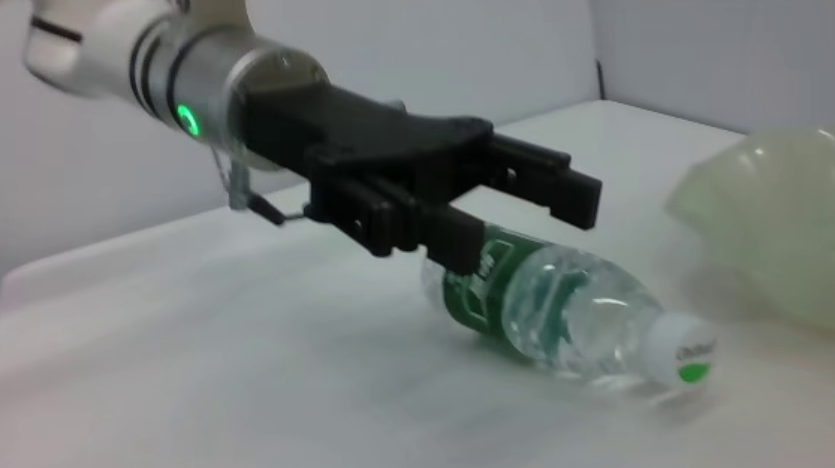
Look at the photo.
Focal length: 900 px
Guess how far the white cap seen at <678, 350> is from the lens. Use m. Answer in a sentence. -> Seen from the camera, the white cap seen at <678, 350> lies at a depth of 0.387 meters.
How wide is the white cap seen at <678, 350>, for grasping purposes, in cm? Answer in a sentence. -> The breadth of the white cap seen at <678, 350> is about 3.0 centimeters.
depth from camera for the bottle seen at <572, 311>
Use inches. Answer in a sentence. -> The camera sees the bottle seen at <572, 311> at a depth of 16.8 inches.
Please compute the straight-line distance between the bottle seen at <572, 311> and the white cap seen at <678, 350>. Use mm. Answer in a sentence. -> The bottle seen at <572, 311> and the white cap seen at <678, 350> sit about 57 millimeters from each other.
